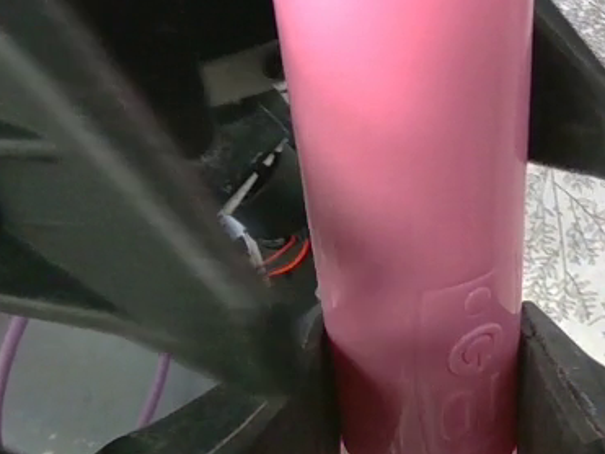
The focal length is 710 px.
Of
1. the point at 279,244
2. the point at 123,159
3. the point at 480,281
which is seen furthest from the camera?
the point at 279,244

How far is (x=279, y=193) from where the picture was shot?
47.2 centimetres

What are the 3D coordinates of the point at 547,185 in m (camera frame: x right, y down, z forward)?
(0.153, -0.026, 0.423)

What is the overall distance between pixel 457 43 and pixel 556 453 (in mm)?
53

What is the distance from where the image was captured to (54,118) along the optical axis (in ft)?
0.264

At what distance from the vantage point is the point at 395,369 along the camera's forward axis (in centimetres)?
10.5

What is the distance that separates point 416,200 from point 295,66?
22 millimetres

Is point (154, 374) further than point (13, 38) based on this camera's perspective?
Yes

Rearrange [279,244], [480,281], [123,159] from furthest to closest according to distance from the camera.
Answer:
[279,244]
[480,281]
[123,159]

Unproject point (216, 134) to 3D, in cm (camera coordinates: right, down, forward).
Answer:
(-1.7, -1.9, 15.3)

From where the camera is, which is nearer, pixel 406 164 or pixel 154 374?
pixel 406 164

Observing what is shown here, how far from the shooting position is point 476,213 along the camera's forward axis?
91 mm

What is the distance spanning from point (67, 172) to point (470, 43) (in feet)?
0.157

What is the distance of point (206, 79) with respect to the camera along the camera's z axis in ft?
0.492

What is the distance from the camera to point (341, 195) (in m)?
0.092

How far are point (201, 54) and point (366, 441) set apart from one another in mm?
83

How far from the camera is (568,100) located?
0.330ft

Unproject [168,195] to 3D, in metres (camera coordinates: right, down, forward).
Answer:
(-0.013, -0.003, 0.074)

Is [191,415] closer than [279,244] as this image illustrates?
Yes

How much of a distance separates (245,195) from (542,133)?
1.168 feet

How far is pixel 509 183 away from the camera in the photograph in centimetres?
9.2

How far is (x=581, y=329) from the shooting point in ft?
1.212

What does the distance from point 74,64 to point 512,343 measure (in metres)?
0.073
